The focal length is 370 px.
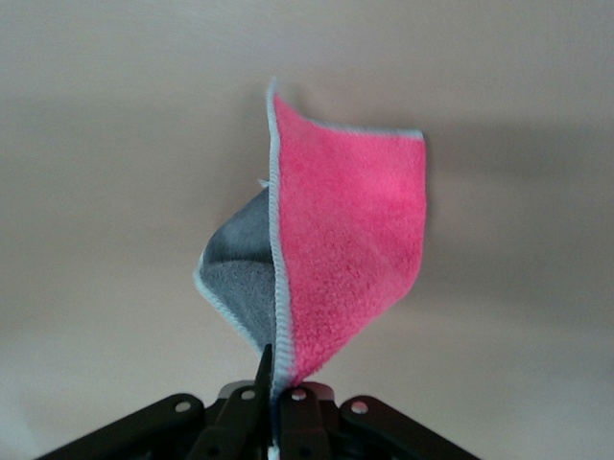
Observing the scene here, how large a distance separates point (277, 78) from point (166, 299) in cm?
21.6

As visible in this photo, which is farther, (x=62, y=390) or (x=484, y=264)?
(x=62, y=390)

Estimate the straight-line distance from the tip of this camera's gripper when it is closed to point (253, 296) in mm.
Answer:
35

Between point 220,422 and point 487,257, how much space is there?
23.2cm

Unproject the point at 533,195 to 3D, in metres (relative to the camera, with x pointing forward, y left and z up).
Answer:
(0.245, -0.149, 0.024)

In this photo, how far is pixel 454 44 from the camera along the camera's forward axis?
0.214 metres

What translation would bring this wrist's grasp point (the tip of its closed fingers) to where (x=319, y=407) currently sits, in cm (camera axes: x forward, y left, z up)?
(-5.0, -1.4, 0.5)

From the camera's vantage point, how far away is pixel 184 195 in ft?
0.932

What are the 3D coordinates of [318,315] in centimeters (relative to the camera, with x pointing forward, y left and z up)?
(14.1, -0.3, -3.2)

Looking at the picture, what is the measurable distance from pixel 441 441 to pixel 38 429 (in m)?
0.555

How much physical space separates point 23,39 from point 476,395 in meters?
0.448

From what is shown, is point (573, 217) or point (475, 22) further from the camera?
point (573, 217)

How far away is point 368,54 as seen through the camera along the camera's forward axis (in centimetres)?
22.3

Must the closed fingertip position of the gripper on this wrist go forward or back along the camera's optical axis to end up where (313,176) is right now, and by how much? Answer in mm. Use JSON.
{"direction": "forward", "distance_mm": 45}

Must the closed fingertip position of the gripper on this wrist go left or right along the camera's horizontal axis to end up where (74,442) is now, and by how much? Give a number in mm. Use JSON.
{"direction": "left", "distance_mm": 48}

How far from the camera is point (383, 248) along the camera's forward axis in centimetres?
25.0

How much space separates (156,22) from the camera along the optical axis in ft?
0.764

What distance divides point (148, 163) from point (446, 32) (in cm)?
21.9

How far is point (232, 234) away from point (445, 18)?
0.175 metres

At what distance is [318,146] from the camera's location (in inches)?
9.07

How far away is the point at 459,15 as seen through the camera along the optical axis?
208mm

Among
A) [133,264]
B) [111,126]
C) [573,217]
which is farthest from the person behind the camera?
[133,264]

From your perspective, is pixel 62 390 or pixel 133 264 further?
pixel 62 390

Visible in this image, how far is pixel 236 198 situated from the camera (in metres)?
0.279

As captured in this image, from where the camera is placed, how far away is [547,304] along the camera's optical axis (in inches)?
10.97

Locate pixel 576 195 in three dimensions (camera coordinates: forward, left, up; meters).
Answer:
(0.241, -0.175, 0.024)

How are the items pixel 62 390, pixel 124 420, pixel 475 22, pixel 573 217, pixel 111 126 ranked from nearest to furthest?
pixel 124 420, pixel 475 22, pixel 573 217, pixel 111 126, pixel 62 390
